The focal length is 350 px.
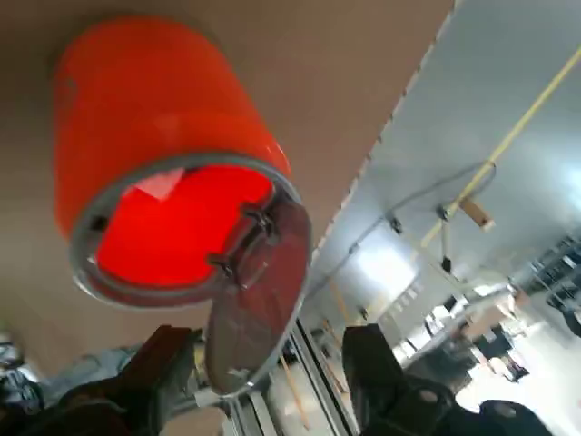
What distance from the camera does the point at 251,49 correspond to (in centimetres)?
37.8

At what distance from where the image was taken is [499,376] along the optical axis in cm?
403.2

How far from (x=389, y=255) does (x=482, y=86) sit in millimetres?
1362

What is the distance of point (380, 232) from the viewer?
241.6 centimetres

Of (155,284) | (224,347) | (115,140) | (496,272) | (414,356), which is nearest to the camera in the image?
(115,140)

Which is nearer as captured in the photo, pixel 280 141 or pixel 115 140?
pixel 115 140

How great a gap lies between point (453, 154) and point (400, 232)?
624mm

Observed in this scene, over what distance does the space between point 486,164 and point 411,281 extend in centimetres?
92.8

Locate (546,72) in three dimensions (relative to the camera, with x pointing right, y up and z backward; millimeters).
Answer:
(1373, 813, -1891)

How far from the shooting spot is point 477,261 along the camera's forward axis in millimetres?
3654

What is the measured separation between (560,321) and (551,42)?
419.7 centimetres

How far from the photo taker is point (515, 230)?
345.6 cm

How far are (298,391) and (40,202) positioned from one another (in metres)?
3.120

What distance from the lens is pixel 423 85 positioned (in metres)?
1.610

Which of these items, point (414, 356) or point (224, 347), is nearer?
point (224, 347)

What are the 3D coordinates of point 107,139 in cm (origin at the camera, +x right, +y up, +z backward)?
(-11.1, 4.9, -20.9)

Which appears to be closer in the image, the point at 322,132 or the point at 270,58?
the point at 270,58

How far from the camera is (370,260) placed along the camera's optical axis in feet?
8.699

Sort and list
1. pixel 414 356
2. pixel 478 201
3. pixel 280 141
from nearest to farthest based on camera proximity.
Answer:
pixel 280 141
pixel 414 356
pixel 478 201

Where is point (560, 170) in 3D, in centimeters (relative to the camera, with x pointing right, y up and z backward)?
(219.8, 42.3, -286.0)

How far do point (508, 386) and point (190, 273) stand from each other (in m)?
4.853

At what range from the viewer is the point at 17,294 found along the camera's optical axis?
48.8 cm

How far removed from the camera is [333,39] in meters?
0.411
